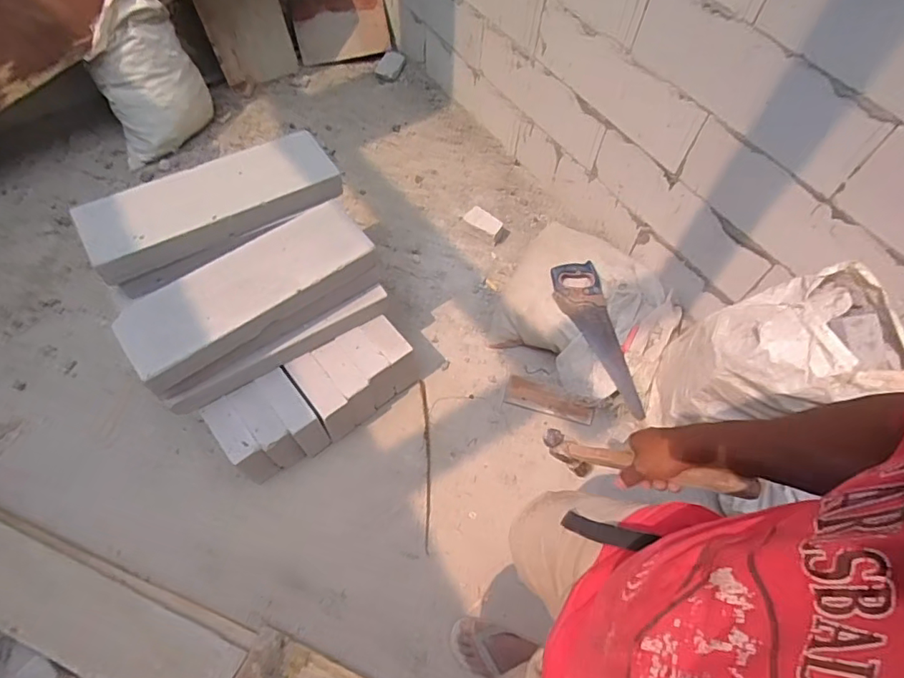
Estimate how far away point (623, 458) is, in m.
0.70
